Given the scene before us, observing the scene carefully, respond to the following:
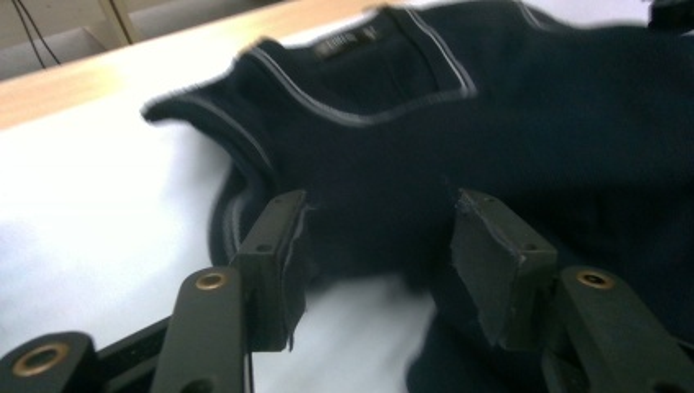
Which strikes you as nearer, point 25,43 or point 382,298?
point 382,298

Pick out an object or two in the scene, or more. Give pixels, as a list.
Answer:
- dark cloth (491,148)

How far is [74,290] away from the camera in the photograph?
16.5cm

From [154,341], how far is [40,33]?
139.9 cm

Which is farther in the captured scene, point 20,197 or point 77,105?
point 77,105

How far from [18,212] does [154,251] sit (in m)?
0.083

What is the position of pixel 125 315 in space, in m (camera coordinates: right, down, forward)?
(-0.100, 0.054, 0.159)

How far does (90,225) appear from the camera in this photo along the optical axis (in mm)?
188

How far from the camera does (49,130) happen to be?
9.07 inches

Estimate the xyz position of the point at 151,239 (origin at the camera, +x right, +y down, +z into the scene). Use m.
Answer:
(-0.102, 0.023, 0.184)

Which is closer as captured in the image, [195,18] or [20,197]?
[20,197]

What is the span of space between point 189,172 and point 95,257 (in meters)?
0.066

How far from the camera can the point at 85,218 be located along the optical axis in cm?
19.1

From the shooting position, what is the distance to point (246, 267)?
71 millimetres

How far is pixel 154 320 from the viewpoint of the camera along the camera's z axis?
15.9cm

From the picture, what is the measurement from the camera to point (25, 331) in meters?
0.153

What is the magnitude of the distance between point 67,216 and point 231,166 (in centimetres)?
9.0

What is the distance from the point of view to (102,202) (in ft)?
0.648
